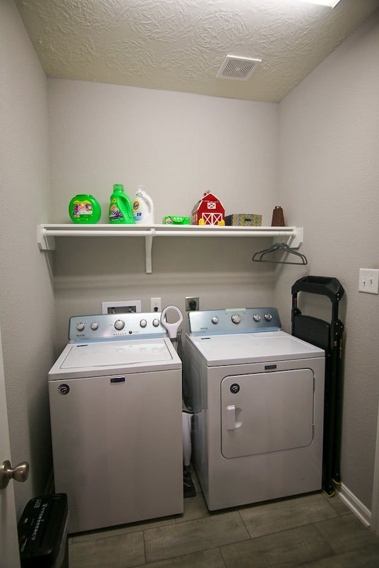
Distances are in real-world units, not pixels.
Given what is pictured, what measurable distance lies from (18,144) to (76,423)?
1328mm

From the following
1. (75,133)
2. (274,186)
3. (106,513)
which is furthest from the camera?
(274,186)

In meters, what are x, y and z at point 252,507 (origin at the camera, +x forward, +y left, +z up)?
(1.55, -0.35, -1.23)

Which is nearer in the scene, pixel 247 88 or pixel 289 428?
pixel 289 428

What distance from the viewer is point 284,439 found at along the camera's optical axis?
154cm

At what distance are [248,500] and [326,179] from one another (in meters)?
1.87

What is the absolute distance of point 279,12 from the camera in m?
1.31

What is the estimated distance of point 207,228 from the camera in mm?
1843

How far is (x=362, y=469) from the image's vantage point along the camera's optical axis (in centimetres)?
147

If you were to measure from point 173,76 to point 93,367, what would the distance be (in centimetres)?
182

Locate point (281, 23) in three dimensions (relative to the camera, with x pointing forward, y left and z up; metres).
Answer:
(1.37, -0.45, 1.29)

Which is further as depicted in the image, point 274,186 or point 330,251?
point 274,186

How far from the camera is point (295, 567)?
1.26 metres

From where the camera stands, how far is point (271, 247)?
6.66 feet

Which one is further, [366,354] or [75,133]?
[75,133]

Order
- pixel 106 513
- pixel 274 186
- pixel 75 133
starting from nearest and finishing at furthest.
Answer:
pixel 106 513 → pixel 75 133 → pixel 274 186

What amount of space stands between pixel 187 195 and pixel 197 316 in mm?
890

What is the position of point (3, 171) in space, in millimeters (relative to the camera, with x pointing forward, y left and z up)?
(1145, 757, 458)

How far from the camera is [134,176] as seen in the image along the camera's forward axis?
6.51ft

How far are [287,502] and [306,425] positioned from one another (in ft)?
1.49

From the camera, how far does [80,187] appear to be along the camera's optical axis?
191cm

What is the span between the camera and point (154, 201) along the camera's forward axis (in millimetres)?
2024

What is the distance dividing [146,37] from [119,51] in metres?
0.20
